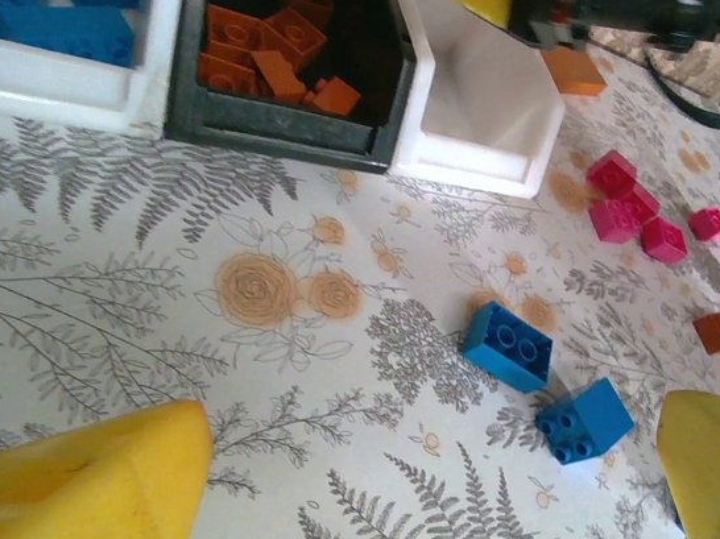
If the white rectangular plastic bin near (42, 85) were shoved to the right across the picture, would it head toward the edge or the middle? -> the middle
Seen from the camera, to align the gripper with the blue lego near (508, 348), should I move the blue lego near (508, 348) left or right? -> left
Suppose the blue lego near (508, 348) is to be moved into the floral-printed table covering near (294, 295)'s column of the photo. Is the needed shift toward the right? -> no
